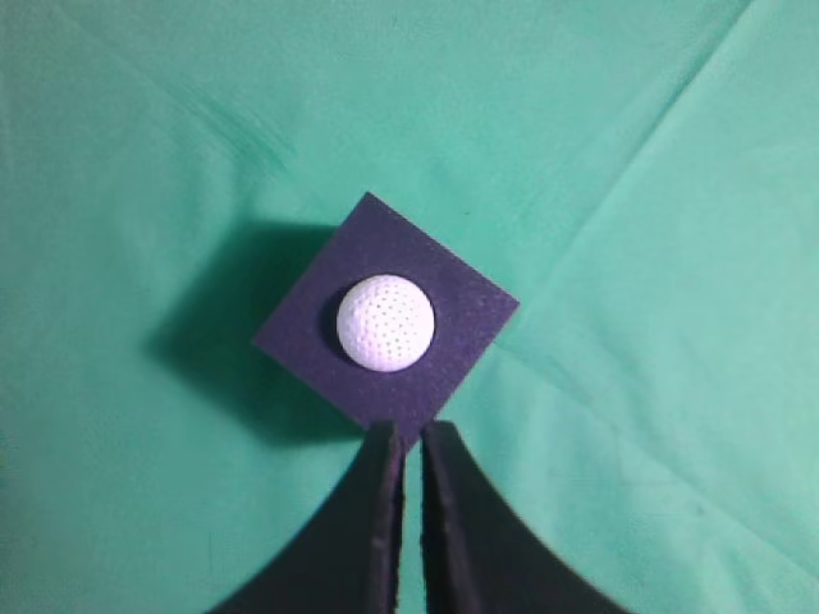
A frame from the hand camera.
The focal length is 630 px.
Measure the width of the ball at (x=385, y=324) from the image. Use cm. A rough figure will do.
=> 4 cm.
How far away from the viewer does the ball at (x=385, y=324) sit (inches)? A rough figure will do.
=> 10 in.
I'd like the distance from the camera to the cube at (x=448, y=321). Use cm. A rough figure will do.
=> 26 cm.
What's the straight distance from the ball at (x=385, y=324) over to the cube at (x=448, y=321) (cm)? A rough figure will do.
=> 3 cm.
